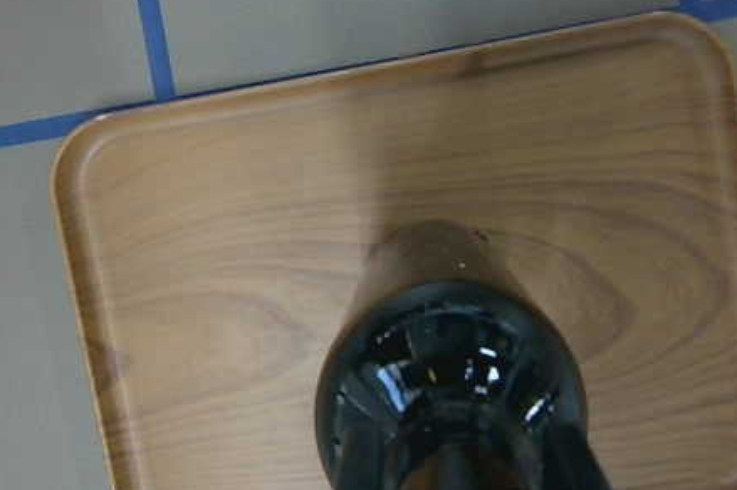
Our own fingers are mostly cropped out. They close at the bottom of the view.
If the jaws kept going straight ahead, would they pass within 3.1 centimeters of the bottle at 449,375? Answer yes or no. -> Yes.
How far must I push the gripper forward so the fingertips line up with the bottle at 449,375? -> About 1.4 centimeters.
